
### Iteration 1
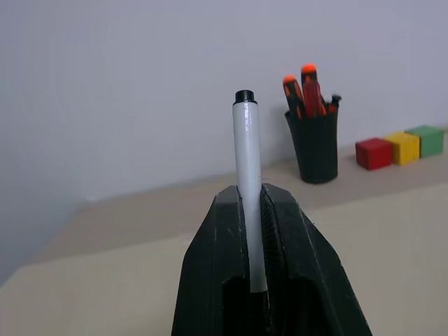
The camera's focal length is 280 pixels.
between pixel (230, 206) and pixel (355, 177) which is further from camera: pixel (355, 177)

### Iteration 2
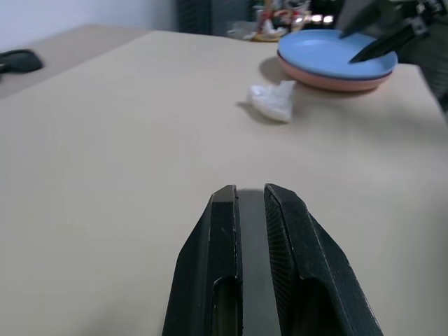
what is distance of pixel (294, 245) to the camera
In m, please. 0.063 metres
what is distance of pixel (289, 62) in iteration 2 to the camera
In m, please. 0.412 metres
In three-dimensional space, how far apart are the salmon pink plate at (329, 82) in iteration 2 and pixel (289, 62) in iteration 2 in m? 0.065 metres
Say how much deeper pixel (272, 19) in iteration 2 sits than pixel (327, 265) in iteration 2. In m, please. 0.816 metres
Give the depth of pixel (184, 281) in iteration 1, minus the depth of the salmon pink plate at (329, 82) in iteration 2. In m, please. -0.329 metres
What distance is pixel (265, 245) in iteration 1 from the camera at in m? 0.079 metres
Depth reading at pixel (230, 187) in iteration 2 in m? 0.091 metres
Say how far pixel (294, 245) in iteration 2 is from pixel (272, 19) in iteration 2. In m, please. 0.961 metres
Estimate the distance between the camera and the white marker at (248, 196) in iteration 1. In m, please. 0.091 metres
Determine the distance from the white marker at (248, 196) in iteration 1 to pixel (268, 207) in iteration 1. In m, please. 0.015 metres
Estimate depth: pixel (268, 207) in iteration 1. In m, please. 0.077 metres
